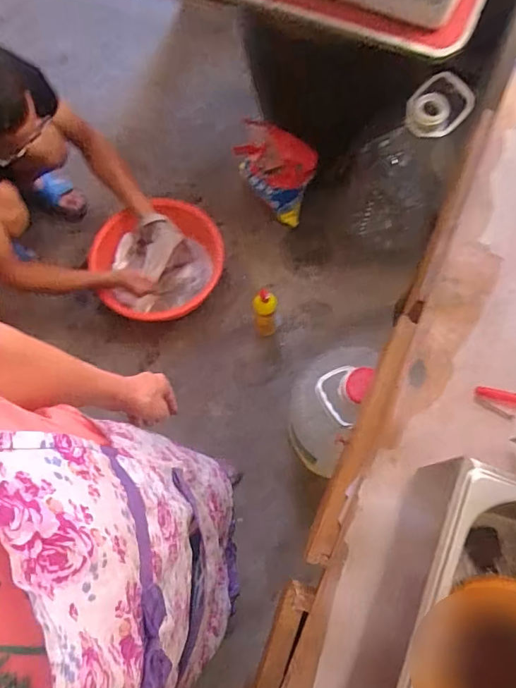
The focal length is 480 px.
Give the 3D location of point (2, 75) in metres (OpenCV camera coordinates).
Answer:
(-0.477, -0.499, 0.945)

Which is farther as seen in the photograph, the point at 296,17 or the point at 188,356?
the point at 188,356

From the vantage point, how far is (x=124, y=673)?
224 mm

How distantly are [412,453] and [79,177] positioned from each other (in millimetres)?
1417

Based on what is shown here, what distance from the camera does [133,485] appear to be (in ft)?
1.142

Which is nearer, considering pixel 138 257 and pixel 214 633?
pixel 214 633

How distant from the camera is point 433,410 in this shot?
54.0 cm

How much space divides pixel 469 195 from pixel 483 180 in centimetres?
3.3

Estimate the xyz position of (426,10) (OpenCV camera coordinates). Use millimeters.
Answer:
(363, -713, 1072)

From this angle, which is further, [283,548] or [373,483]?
[283,548]

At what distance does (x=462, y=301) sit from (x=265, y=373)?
0.855 metres

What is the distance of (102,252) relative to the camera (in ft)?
5.067

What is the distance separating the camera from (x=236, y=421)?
4.472ft

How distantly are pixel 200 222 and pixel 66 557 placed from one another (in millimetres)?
1286

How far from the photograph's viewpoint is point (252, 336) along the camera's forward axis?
1.454 m

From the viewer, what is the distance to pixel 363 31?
1057 mm

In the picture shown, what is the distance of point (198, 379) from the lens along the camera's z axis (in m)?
1.422

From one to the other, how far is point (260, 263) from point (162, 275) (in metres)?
0.328

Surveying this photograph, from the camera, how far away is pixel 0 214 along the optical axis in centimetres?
123.7

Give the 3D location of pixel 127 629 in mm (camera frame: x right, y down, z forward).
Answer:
(-68, 150, 240)

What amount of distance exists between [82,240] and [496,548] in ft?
5.373

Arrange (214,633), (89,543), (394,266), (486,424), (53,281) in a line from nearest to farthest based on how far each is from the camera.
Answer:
(89,543) < (486,424) < (214,633) < (53,281) < (394,266)

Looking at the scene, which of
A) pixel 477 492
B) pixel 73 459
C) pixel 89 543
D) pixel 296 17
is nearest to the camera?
pixel 89 543
